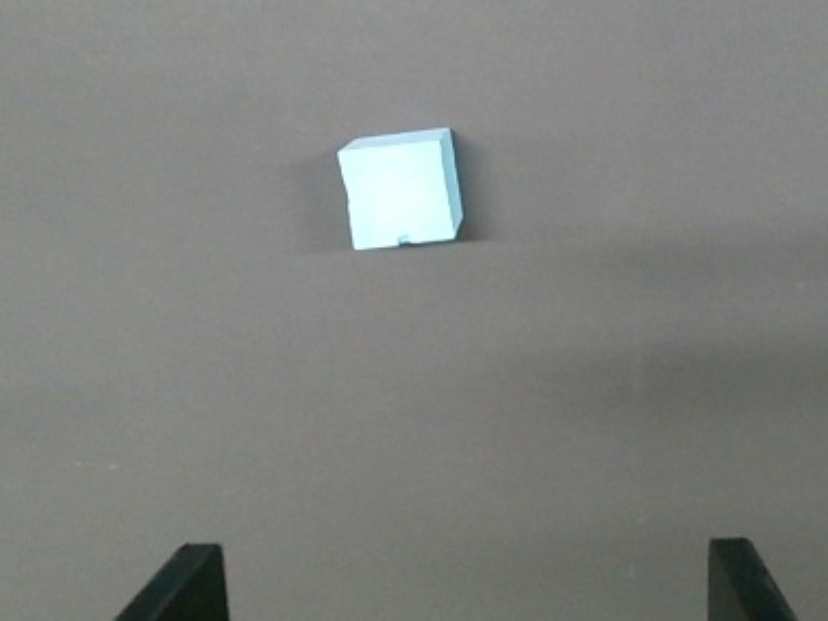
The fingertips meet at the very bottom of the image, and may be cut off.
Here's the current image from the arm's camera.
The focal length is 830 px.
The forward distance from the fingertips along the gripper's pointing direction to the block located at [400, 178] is 32.0cm.
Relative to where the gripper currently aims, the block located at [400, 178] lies 6.1cm to the left and 9.4cm up.
